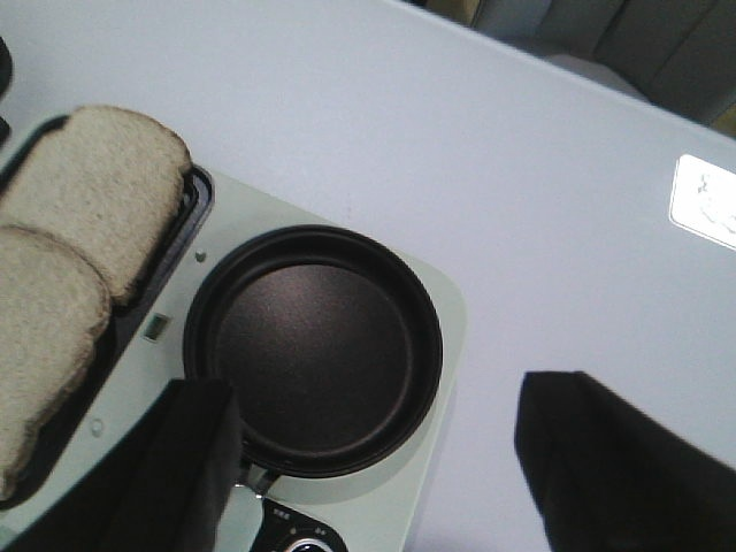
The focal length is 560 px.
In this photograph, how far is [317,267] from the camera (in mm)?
402

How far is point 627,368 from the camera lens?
18.78 inches

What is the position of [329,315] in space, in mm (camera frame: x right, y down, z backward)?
(-25, 37, -390)

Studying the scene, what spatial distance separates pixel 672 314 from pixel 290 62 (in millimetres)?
423

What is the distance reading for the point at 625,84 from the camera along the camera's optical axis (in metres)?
1.057

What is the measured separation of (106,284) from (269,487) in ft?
0.510

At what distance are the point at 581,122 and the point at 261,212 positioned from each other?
0.360 meters

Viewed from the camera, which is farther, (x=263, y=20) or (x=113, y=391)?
(x=263, y=20)

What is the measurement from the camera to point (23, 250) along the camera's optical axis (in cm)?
33.9

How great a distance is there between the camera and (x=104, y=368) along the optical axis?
1.144 ft

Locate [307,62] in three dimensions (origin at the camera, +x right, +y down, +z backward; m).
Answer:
(-0.056, -0.195, -0.555)

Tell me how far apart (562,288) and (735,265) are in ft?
0.605

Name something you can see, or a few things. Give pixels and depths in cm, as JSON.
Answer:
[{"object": "black round pan", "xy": [313, 346], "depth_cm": 37.9}]

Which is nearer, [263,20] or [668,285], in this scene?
[668,285]

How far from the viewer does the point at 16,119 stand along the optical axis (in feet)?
1.564

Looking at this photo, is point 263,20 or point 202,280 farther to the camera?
point 263,20

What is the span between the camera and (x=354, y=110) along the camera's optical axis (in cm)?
54.1

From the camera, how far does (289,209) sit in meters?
0.414
